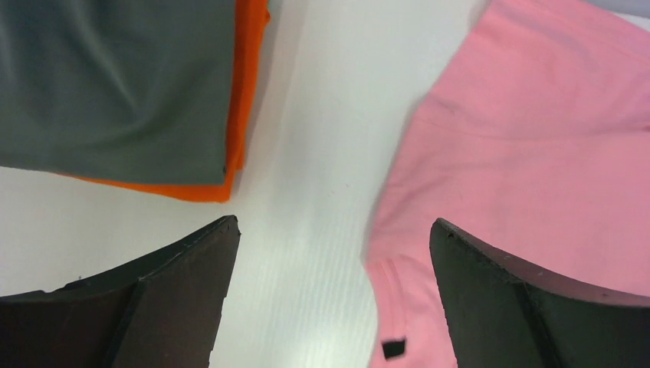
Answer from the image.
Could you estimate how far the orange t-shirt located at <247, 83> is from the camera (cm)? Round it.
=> I'd estimate 26 centimeters.
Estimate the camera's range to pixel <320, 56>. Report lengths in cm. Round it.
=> Roughly 30 centimeters from the viewpoint.
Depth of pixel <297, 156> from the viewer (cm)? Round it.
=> Roughly 30 centimeters.
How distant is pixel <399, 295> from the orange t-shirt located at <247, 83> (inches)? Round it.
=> That's roughly 9 inches.
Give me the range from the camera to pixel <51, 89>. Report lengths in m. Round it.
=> I'd estimate 0.22 meters.
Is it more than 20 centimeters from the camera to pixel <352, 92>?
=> yes
